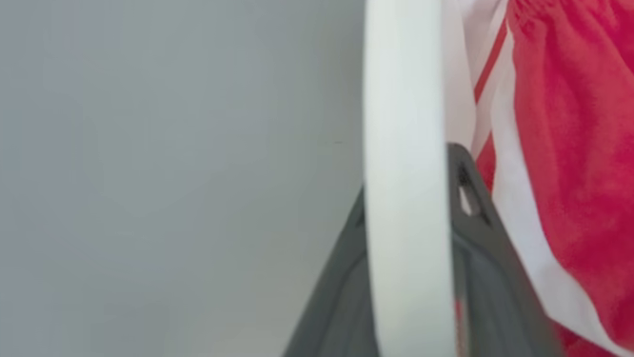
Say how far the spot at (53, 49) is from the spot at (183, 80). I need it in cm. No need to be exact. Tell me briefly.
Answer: 6 cm or so.
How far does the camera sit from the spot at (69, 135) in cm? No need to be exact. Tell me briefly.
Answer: Somewhere near 23 cm.
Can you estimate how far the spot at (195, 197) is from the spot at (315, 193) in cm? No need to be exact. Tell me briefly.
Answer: Just about 5 cm.
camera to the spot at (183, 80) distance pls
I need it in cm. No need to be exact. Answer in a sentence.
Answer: The camera is 22 cm from the spot at (183, 80).
